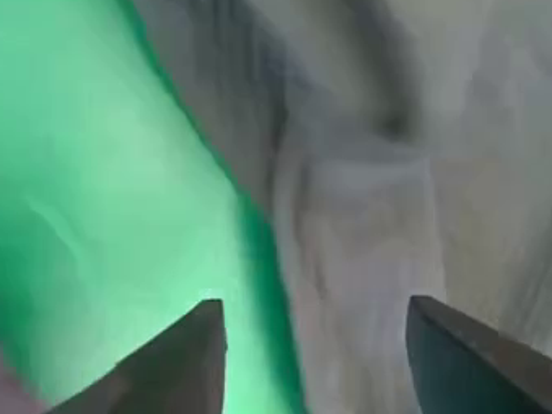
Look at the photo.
**Question:** For a straight-on approach to the cloth at [489, 176], what lateral and vertical repositioning does the gripper need first, in m?
**Answer:** right by 0.09, up by 0.00

**Question:** So how far away from us is the cloth at [489, 176] in this picture, in m? Just the number.
**Answer:** 0.23

